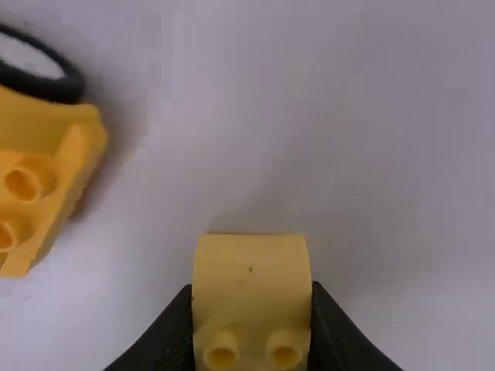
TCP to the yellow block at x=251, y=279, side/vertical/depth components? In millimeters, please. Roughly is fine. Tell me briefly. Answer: 0 millimeters to the right, 17 millimeters up and 10 millimeters back in the hand's frame.
